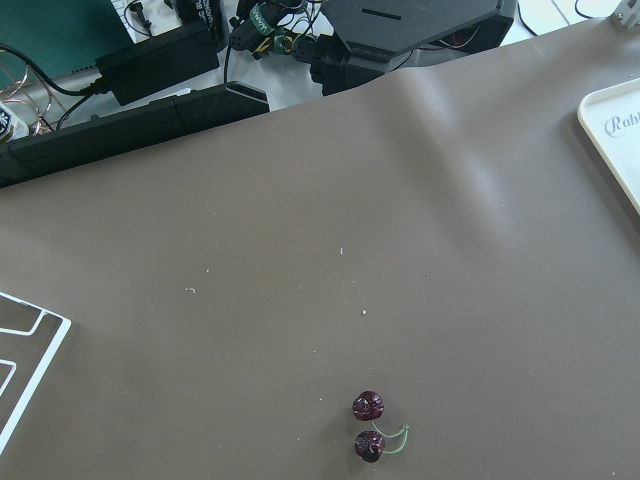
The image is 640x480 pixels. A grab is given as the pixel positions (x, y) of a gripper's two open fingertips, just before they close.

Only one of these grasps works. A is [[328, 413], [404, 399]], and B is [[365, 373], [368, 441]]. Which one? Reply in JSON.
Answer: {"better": "A", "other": "blocked"}

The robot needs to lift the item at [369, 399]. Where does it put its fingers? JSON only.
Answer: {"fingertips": [[347, 397], [386, 417]]}

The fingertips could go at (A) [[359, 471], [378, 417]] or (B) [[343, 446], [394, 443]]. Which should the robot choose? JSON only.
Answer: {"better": "B", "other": "blocked"}

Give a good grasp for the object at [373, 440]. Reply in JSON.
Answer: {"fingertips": [[348, 445], [389, 446]]}

